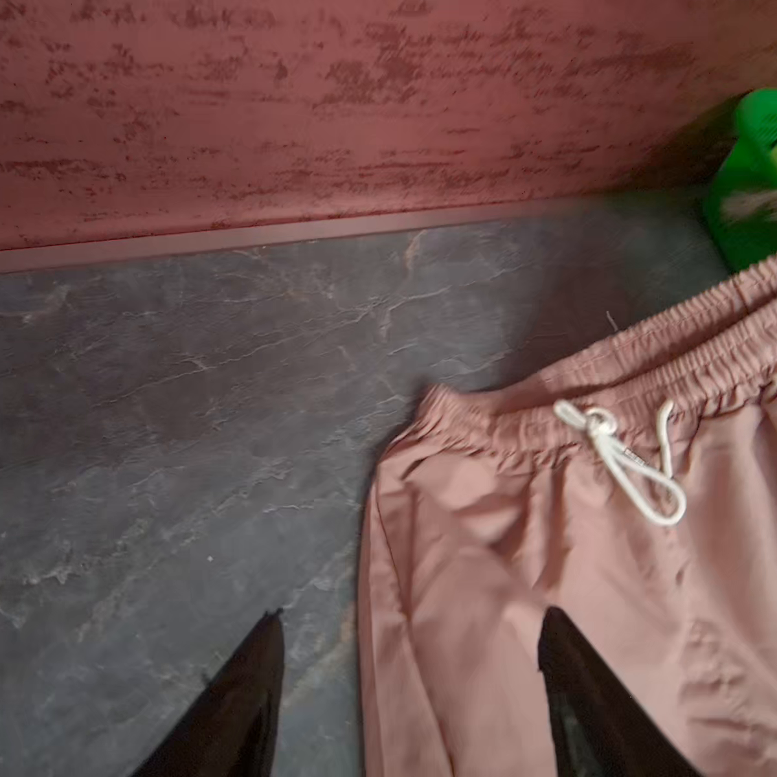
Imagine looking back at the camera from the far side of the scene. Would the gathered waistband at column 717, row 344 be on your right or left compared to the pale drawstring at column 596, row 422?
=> left
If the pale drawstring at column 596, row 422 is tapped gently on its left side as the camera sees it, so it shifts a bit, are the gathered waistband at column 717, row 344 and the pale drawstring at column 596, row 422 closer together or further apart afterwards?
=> closer together
